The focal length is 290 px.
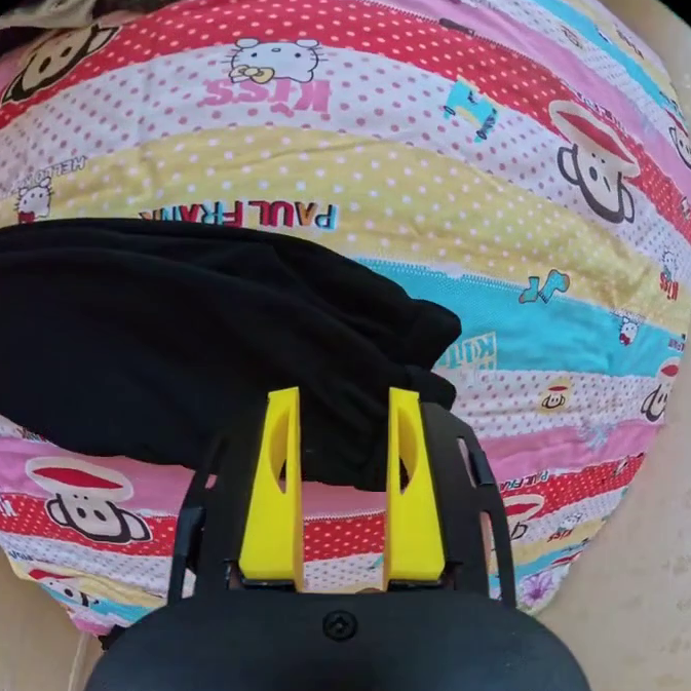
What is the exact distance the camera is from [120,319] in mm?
192

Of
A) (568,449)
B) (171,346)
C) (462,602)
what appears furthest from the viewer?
(568,449)

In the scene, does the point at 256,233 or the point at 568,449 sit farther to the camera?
the point at 568,449

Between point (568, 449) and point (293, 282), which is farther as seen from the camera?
point (568, 449)

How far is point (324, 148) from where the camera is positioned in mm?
206

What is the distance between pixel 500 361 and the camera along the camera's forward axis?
0.302 m

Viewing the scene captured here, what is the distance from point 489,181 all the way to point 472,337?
15.8 centimetres

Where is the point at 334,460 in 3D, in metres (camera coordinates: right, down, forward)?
(-0.010, 0.098, 0.233)

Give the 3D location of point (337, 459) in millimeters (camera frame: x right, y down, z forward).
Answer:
(-7, 97, 233)

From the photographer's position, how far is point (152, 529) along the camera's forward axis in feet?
0.907

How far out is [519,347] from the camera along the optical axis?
301 mm

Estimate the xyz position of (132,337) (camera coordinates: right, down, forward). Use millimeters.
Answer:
(-173, -14, 199)

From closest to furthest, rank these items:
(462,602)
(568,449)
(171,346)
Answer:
(462,602) < (171,346) < (568,449)

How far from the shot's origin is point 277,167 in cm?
20.4

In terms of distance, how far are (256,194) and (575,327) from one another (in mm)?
390

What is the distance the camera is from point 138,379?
20.4cm

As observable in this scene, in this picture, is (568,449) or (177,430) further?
(568,449)

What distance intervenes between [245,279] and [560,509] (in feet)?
2.206

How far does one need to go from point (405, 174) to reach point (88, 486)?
0.493 meters

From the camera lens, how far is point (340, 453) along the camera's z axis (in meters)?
0.232

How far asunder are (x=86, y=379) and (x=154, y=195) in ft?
0.555

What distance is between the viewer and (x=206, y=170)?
7.65 inches

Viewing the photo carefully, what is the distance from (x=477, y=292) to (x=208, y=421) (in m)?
0.275
